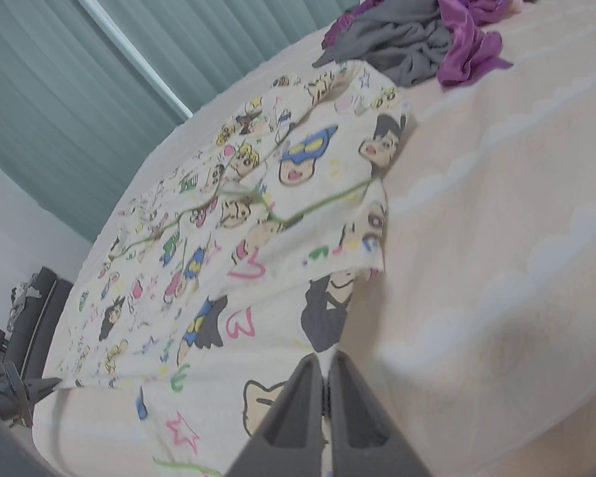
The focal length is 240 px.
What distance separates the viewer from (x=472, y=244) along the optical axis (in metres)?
0.098

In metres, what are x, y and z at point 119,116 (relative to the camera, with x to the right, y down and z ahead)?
(-1.248, -0.821, 1.346)

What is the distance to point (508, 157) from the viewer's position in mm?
107

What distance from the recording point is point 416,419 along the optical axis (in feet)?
0.244

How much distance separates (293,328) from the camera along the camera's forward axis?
0.106 m

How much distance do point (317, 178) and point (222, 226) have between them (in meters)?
0.109

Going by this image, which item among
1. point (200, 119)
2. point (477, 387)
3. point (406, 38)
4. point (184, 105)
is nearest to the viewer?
point (477, 387)

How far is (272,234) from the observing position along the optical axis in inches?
6.12

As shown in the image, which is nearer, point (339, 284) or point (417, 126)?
point (339, 284)

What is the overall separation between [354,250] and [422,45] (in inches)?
9.56

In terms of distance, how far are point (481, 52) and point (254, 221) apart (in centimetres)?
27.3

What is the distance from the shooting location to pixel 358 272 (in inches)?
4.08

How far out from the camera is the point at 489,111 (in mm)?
133

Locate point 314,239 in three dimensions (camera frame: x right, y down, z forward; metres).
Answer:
(0.009, 0.000, 0.135)

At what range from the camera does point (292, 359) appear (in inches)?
4.09

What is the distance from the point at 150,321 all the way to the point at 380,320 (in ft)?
0.682

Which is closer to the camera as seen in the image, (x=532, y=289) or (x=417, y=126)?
(x=532, y=289)

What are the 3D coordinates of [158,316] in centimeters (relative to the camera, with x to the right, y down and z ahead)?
(-12.8, 7.1, 20.1)

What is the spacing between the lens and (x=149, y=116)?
1.406 metres

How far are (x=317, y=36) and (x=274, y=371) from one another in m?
1.068

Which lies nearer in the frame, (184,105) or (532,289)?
(532,289)

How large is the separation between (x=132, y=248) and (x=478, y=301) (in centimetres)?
42.7

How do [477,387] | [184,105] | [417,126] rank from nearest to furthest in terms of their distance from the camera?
[477,387]
[417,126]
[184,105]
